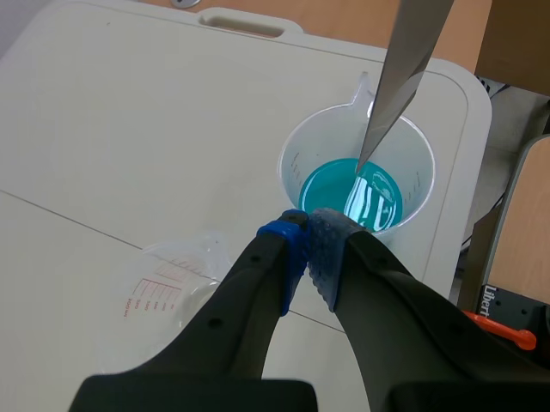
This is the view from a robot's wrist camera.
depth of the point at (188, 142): 33 cm.
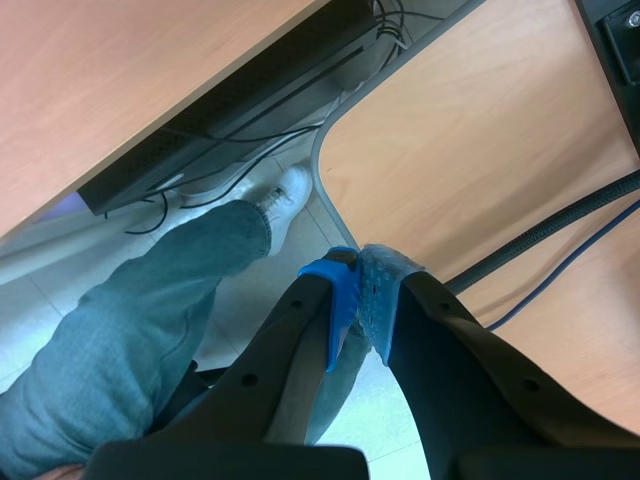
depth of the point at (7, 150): 38 cm.
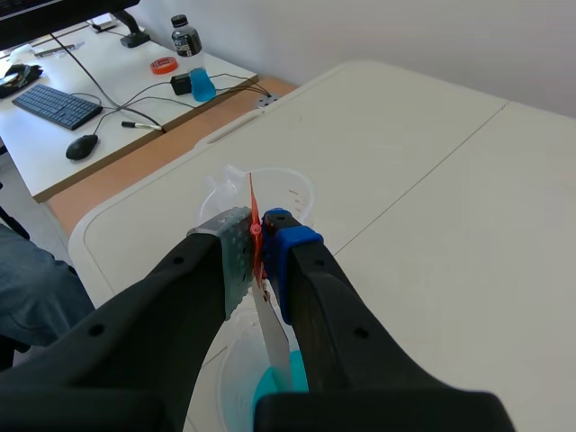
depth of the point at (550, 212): 34 cm.
